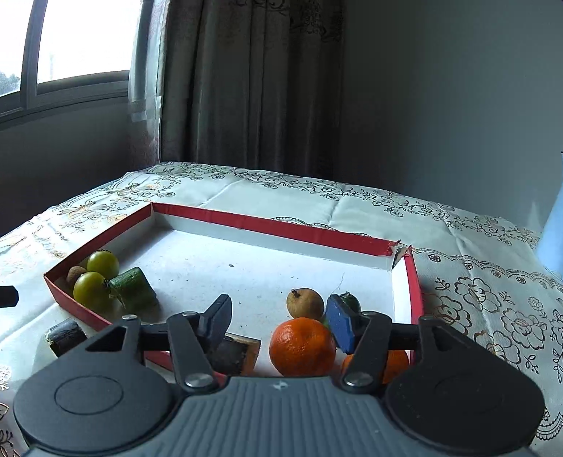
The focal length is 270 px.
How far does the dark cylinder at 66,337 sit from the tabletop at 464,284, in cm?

approx. 39.1 centimeters

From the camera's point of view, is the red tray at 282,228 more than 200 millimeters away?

yes

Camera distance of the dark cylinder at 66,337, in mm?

approx. 132 millimeters

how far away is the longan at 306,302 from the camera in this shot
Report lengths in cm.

approx. 20.0 centimeters

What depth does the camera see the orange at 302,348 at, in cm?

approx. 15.1 centimeters

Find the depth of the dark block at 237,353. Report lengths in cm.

approx. 14.5 centimeters

